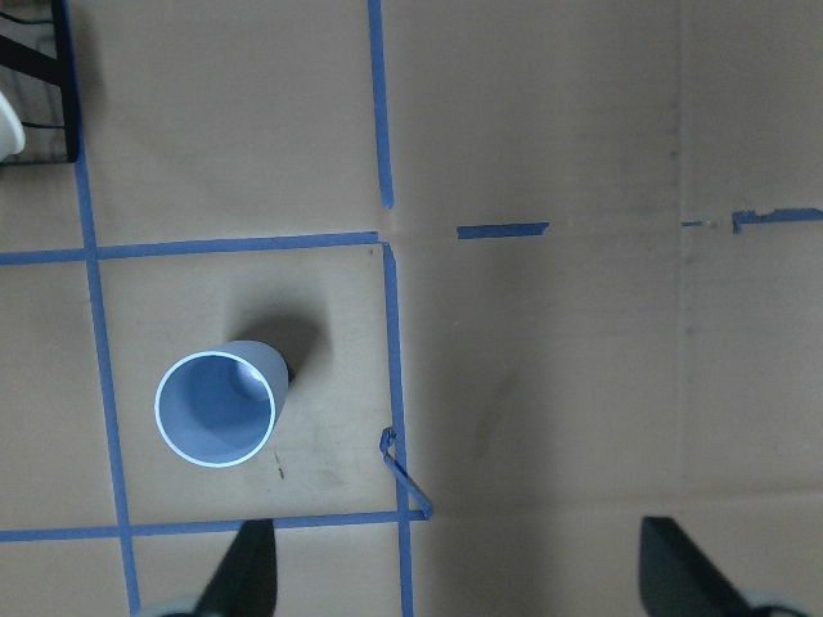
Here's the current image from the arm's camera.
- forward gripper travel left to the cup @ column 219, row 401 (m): 0.309
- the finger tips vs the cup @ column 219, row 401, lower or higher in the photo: lower
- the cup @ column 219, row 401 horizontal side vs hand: left
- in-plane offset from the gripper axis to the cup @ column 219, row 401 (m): left by 0.168, down by 0.048
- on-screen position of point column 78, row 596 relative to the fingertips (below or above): below
